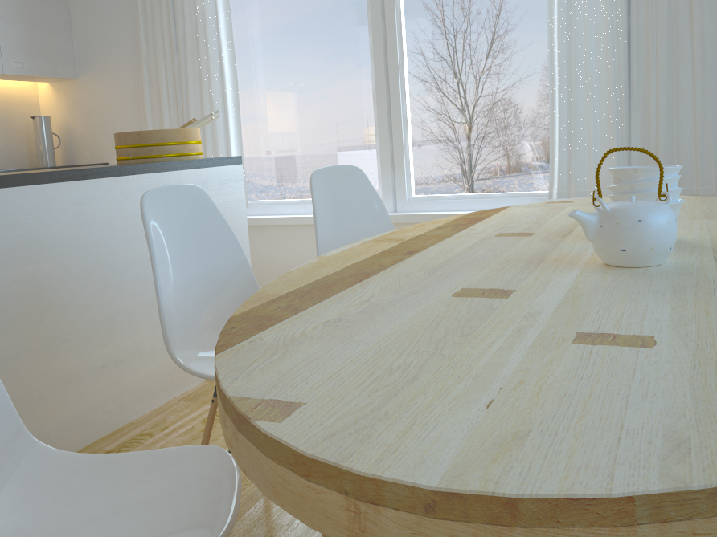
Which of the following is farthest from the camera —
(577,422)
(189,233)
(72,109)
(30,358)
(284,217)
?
(72,109)

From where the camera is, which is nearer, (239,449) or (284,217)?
(239,449)

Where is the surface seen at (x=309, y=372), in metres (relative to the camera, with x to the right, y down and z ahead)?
(-0.05, 0.12, 0.80)

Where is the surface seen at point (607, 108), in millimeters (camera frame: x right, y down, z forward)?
(1229, -790, 3464)

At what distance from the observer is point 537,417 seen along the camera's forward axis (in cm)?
63

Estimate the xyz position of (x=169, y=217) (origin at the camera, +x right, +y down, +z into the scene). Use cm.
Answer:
(-48, -13, 180)

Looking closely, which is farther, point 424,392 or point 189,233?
point 189,233

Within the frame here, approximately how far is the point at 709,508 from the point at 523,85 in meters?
3.57

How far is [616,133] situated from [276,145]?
208cm

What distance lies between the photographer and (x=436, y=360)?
81cm

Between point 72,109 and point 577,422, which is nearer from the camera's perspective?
point 577,422

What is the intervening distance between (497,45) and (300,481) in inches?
142

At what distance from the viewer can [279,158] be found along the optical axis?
4.52 m

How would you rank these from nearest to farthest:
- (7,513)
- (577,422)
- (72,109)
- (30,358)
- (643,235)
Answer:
1. (577,422)
2. (7,513)
3. (643,235)
4. (30,358)
5. (72,109)

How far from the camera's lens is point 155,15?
4508 mm

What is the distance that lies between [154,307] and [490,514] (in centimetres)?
245

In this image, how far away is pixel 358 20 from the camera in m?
4.13

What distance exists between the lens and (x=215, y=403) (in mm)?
1741

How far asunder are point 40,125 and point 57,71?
1.29ft

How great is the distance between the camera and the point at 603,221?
1242 millimetres

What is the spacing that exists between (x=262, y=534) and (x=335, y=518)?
1380 millimetres

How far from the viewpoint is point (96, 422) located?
254cm

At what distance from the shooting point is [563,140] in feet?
11.8
